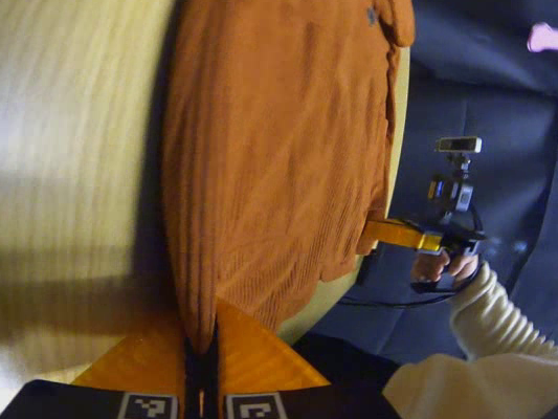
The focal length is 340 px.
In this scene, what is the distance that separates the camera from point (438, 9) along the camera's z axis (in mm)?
633

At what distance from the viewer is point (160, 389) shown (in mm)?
78

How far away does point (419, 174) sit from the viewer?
3.950 ft

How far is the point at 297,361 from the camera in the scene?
10.0cm

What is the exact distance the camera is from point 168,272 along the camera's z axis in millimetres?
151

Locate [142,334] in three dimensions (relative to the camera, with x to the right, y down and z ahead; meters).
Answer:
(-0.048, 0.055, 0.110)

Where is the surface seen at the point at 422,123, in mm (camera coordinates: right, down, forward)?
(518, -319, 1071)

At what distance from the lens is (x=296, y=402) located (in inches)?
2.96

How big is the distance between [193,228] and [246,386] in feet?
0.216

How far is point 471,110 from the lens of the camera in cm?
98.7

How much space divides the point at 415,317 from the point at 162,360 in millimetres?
1269

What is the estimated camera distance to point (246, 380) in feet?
0.286

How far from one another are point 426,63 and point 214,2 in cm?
107.7

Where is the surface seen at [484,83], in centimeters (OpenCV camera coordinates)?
(75.4, -45.2, 94.4)

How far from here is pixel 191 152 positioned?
116 mm
